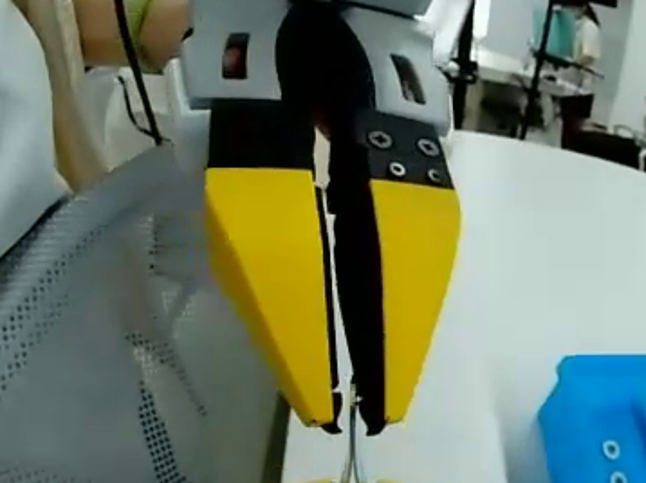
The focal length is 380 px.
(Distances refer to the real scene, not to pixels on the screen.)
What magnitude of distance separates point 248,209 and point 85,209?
0.492 ft

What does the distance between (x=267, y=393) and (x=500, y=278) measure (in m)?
0.232

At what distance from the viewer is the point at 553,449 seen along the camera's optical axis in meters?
0.176

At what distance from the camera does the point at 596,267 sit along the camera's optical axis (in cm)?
34.2

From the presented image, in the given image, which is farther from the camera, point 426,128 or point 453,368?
point 453,368

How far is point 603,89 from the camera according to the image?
128.11 inches

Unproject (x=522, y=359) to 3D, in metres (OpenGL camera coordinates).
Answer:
(0.151, -0.086, -0.249)

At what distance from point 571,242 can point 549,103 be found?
2.101 meters

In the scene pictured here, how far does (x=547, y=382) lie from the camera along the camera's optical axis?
22.9 cm

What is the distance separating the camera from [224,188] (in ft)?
0.231

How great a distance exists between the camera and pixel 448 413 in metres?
0.216

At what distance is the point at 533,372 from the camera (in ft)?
0.780

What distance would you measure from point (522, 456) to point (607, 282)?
24.6cm

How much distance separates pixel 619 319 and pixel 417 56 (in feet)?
1.083

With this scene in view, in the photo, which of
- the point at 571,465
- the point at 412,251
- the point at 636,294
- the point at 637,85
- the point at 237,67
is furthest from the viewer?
the point at 637,85

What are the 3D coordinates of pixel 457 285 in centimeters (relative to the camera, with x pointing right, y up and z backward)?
(11.8, -3.7, -31.8)

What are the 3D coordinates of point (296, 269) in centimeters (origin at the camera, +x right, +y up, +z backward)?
(-0.4, -0.5, -6.4)

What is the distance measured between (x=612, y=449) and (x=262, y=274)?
0.879 feet

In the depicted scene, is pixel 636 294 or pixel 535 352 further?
pixel 636 294

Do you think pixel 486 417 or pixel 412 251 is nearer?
pixel 412 251

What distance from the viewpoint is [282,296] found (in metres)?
0.062

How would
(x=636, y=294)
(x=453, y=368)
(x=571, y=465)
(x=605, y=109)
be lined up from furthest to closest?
(x=605, y=109) > (x=636, y=294) > (x=453, y=368) > (x=571, y=465)

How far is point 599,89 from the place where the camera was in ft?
10.763
